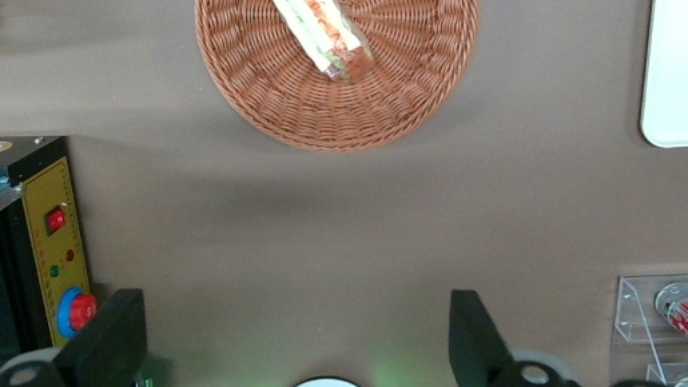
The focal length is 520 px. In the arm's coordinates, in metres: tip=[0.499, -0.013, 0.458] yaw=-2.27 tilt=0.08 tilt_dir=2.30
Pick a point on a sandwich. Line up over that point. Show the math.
Sandwich: at (317, 15)
Going straight down, the gripper lands at: (331, 83)
Error right in the image ≈ -0.010 m
Error up in the image ≈ 0.079 m
Image right, in the arm's axes = (cos(yaw), sin(yaw)) = (cos(-2.27), sin(-2.27)) = (-0.644, -0.765)
Image up, in the arm's axes = (-sin(yaw), cos(yaw)) = (0.765, -0.644)
Move = error right × image right + error up × image up = -0.010 × (-0.644, -0.765) + 0.079 × (0.765, -0.644) = (0.067, -0.043) m
Target = tip + move = (0.499, -0.013) + (0.067, -0.043) = (0.566, -0.056) m
Length of the move = √(0.067² + (-0.043)²) = 0.080 m
Already lined up (within 0.02 m)? 0.080 ≥ 0.02, so no
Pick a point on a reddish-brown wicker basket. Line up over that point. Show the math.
Reddish-brown wicker basket: at (245, 74)
Going straight down, the gripper lands at: (331, 83)
Error right in the image ≈ -0.096 m
Error up in the image ≈ 0.013 m
Image right, in the arm's axes = (cos(yaw), sin(yaw)) = (cos(-2.27), sin(-2.27)) = (-0.644, -0.765)
Image up, in the arm's axes = (-sin(yaw), cos(yaw)) = (0.765, -0.644)
Move = error right × image right + error up × image up = -0.096 × (-0.644, -0.765) + 0.013 × (0.765, -0.644) = (0.072, 0.065) m
Target = tip + move = (0.499, -0.013) + (0.072, 0.065) = (0.571, 0.052) m
Length of the move = √(0.072² + 0.065²) = 0.097 m
Already lined up (within 0.02 m)? 0.097 ≥ 0.02, so no
